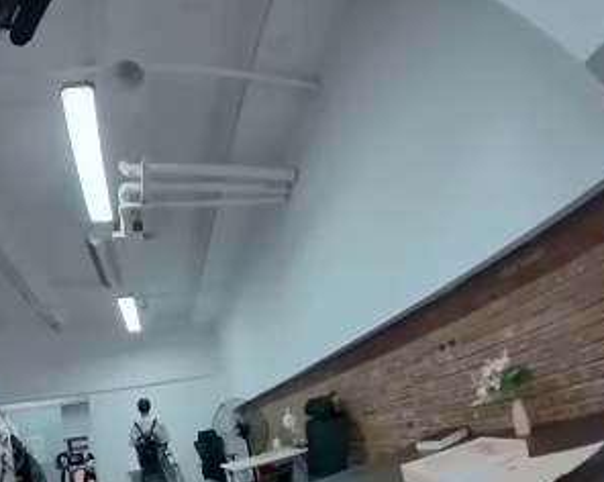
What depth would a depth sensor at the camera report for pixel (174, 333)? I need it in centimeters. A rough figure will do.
491 centimetres.
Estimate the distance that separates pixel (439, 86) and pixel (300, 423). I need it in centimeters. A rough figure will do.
266 centimetres.
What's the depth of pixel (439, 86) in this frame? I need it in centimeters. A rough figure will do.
136 centimetres.
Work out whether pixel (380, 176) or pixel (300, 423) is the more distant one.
Pixel (300, 423).
